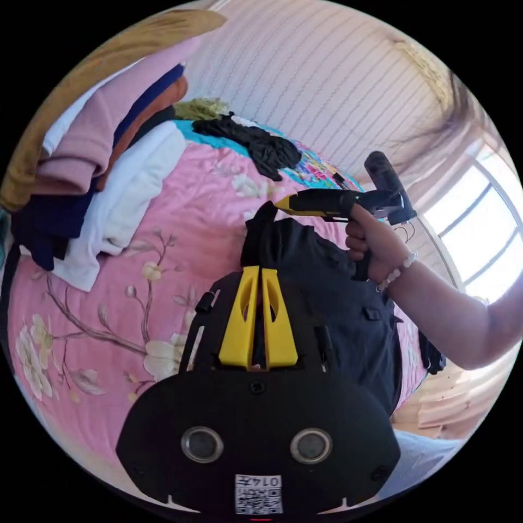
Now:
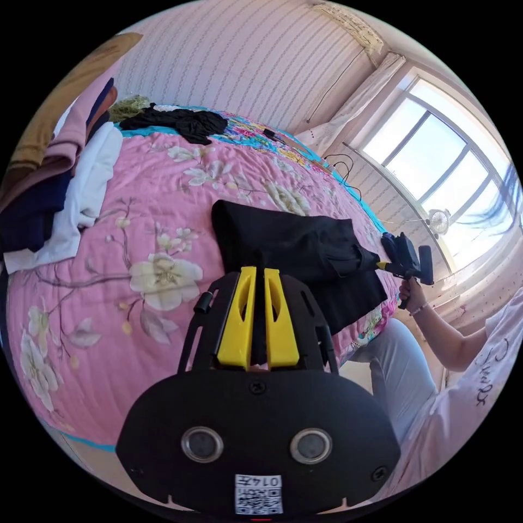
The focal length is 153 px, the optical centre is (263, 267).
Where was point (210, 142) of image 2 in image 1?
[280, 179]
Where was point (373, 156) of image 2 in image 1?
[432, 224]
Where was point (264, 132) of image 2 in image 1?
[334, 176]
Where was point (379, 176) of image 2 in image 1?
[433, 247]
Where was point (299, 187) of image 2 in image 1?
hidden
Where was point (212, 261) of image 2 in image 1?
hidden
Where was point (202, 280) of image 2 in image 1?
hidden
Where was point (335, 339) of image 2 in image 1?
hidden
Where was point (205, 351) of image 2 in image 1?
on the gripper
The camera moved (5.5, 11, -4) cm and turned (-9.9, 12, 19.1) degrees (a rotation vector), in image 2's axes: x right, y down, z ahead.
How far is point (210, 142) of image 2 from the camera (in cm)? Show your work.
In image 1: (280, 179)
Lens distortion: too large to triangulate
Depth by eye ≈ 45.0 cm
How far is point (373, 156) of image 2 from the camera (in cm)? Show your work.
In image 1: (432, 224)
Lens distortion: too large to triangulate
Depth by eye ≈ 142.7 cm
